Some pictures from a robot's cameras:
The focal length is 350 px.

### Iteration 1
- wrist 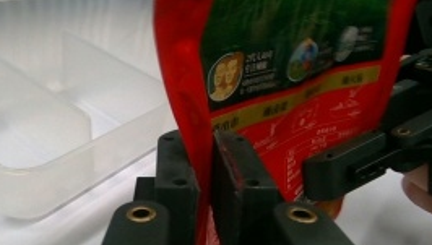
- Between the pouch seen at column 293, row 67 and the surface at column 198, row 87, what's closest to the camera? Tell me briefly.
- The surface at column 198, row 87, I think.

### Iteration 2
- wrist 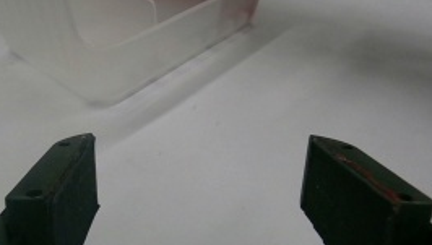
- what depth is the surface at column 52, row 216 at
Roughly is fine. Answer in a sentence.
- The camera is 6 centimeters from the surface at column 52, row 216.
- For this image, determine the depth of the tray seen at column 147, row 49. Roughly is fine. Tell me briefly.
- Around 24 centimeters.
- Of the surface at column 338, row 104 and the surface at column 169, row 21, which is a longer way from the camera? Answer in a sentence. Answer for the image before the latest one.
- The surface at column 338, row 104 is further.
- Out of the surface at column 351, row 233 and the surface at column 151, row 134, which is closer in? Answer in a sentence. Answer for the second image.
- The surface at column 351, row 233 is closest.
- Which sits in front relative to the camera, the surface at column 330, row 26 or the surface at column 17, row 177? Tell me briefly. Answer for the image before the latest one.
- Closer: the surface at column 330, row 26
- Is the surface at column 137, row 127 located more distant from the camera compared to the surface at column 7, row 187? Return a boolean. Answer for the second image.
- True
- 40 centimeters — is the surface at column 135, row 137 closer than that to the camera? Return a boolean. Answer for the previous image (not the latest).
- True
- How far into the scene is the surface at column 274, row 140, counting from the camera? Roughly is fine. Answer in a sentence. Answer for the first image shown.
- It's 13 centimeters away.
